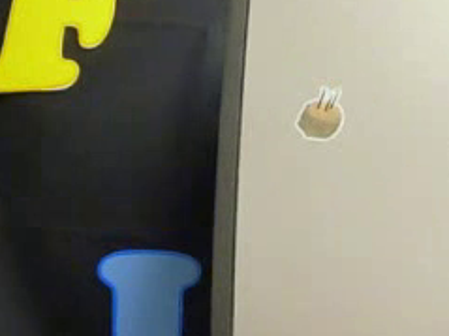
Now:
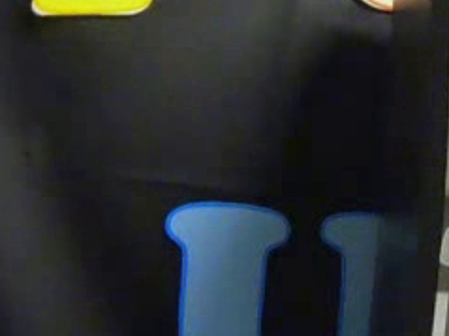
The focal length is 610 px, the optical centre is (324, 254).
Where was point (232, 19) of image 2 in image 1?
[149, 87]
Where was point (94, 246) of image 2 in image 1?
[41, 288]
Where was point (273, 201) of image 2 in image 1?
[187, 247]
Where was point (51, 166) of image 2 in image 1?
[3, 222]
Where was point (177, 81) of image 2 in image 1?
[102, 146]
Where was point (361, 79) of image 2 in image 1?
hidden
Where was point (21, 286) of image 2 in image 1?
out of view
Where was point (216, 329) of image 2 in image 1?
out of view
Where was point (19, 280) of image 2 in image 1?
out of view
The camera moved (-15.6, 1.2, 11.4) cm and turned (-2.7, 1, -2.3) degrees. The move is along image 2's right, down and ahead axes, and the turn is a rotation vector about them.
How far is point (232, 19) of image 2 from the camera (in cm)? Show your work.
Same point in image 1: (149, 87)
Lens distortion: too large to triangulate
Depth by eye ≈ 75.8 cm
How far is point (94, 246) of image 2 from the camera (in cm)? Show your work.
Same point in image 1: (41, 288)
Lens distortion: too large to triangulate
Depth by eye ≈ 74.9 cm
